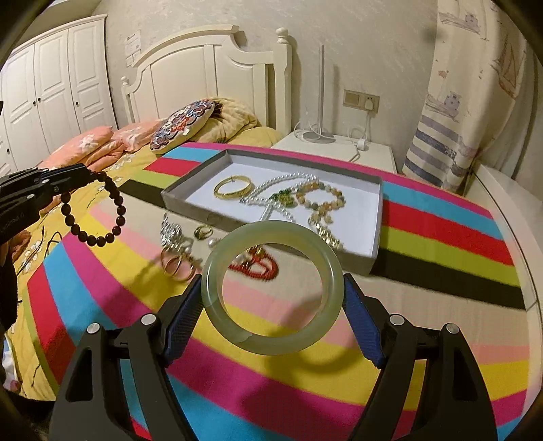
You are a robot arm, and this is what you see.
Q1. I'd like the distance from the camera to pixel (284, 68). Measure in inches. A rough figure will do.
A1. 31 in

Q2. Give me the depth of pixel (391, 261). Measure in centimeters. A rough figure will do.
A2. 21 cm

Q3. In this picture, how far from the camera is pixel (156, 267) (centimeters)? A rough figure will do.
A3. 21 cm

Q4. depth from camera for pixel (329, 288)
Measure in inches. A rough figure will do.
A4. 4 in

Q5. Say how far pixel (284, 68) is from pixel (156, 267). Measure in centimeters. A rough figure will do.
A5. 99 cm

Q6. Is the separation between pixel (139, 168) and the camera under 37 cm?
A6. no

